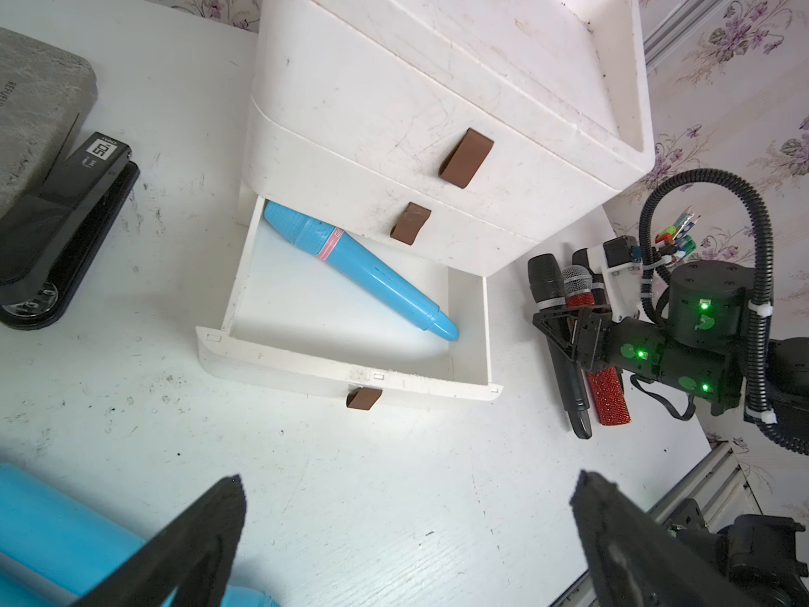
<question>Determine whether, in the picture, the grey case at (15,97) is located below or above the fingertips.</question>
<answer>above</answer>
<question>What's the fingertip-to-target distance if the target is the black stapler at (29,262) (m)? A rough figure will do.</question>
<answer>0.28 meters</answer>
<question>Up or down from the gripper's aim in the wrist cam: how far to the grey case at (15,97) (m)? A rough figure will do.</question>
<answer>0.10 meters up</answer>
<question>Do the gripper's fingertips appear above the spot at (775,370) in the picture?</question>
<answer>no</answer>
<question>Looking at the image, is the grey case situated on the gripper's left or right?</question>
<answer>left</answer>
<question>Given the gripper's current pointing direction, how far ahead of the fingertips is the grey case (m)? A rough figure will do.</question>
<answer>0.23 meters</answer>
